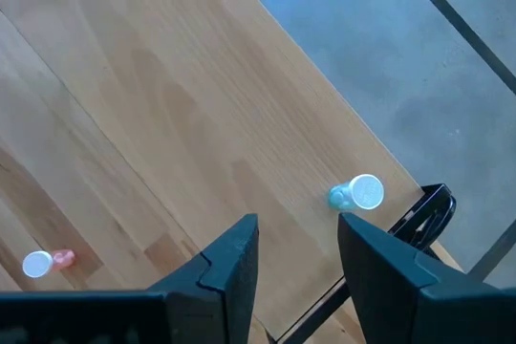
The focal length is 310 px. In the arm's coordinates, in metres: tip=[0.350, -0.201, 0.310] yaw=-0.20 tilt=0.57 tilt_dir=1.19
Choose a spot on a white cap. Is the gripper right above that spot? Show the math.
White cap: at (36, 266)
Spot straight below the gripper: (265, 232)
Offset right in the image ≈ -0.231 m
Offset up in the image ≈ -0.035 m
Image right, in the arm's axes = (cos(yaw), sin(yaw)) = (cos(-0.20), sin(-0.20)) = (0.980, -0.199)
Image up, in the arm's axes = (-sin(yaw), cos(yaw)) = (0.199, 0.980)
Move = offset right * image right + offset up * image up = -0.231 * (0.980, -0.199) + (-0.035) * (0.199, 0.980) = (-0.233, 0.012) m
New position = tip + move = (0.350, -0.201) + (-0.233, 0.012) = (0.117, -0.189) m
Distance to move = sqrt((-0.233)^2 + 0.012^2) = 0.233 m
Lined up (within 0.02 m)? 0.233 >= 0.02, so no
